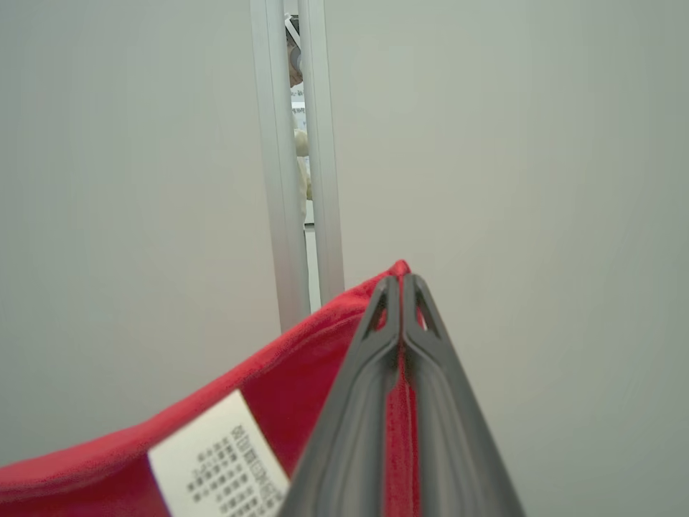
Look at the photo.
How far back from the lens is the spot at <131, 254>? 49.1 centimetres
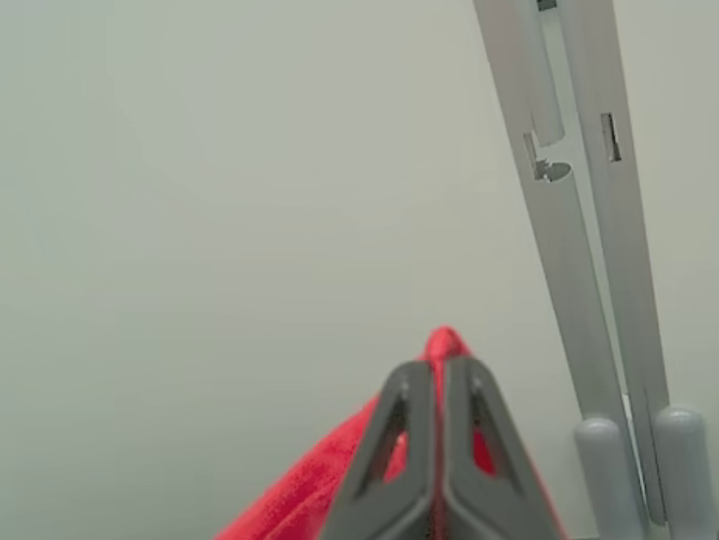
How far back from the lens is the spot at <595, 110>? 51.4 centimetres
